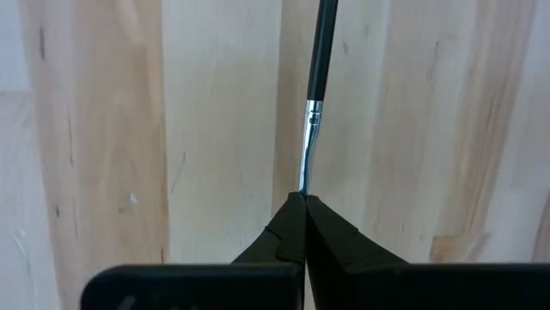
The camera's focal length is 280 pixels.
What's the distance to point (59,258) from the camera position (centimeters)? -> I'd estimate 10.9 centimeters.
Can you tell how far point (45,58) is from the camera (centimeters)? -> 9.3 centimeters from the camera.
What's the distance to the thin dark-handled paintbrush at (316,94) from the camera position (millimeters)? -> That's 98 millimeters.
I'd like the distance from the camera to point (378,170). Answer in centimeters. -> 13.2 centimeters or so.
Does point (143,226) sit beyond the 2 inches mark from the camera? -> Yes.
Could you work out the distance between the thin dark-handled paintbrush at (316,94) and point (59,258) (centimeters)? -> The distance is about 11.8 centimeters.
